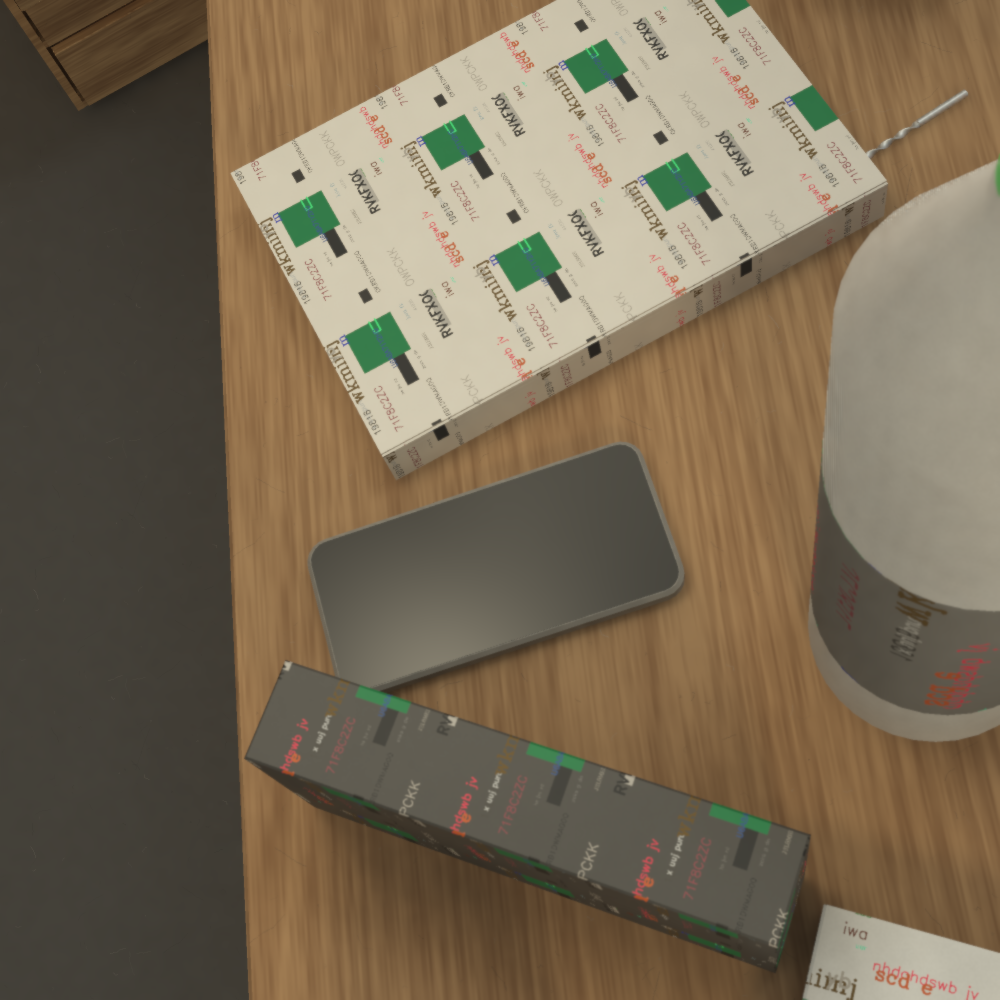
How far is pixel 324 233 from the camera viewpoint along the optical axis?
64.6 centimetres

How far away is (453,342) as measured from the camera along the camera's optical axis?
0.62m

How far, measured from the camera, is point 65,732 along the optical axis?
4.651 feet

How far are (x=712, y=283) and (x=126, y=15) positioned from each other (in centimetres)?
118.3

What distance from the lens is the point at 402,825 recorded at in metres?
0.52

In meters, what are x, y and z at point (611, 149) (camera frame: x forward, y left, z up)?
(0.638, -0.047, 0.147)

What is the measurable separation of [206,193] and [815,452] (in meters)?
1.16

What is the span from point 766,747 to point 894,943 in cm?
8.7

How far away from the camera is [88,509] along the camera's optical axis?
4.930 feet

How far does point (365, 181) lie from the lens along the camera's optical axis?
2.140 ft

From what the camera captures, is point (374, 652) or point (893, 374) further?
point (374, 652)

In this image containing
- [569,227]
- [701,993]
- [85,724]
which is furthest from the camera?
[85,724]

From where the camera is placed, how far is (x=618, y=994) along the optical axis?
0.54m

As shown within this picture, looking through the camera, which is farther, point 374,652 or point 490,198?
point 490,198

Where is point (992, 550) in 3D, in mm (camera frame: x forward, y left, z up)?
(367, -119, -12)

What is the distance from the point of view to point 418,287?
62.8cm

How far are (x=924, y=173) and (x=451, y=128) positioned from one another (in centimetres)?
20.2

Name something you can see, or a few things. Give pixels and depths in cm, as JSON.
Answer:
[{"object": "phone", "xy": [495, 569], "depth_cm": 59.4}, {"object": "box", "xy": [535, 814], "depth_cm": 47.6}]
